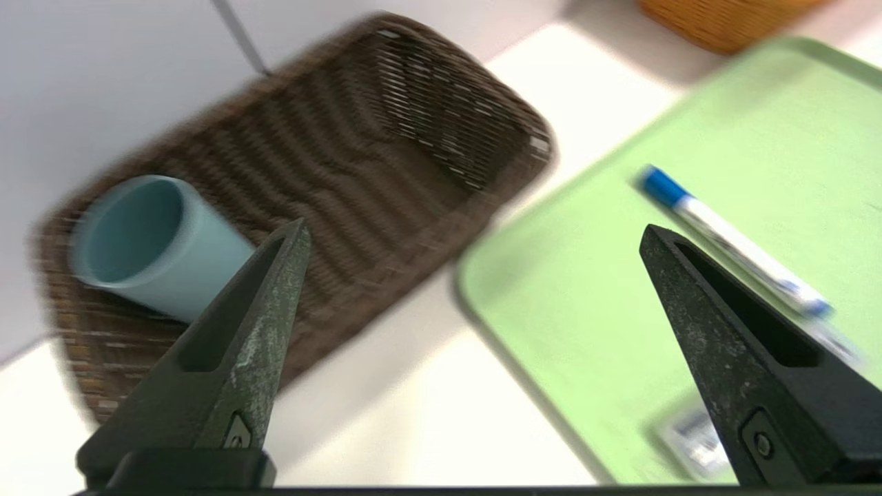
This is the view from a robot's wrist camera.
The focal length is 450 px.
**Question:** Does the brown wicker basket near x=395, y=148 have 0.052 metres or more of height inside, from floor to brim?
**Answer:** Yep

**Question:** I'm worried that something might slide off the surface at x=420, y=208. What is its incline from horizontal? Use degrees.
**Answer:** 3

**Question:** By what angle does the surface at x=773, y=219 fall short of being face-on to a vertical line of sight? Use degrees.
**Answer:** 0

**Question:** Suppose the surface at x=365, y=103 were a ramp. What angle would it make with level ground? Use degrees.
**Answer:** 85

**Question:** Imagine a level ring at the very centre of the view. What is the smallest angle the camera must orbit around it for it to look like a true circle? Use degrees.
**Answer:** 31

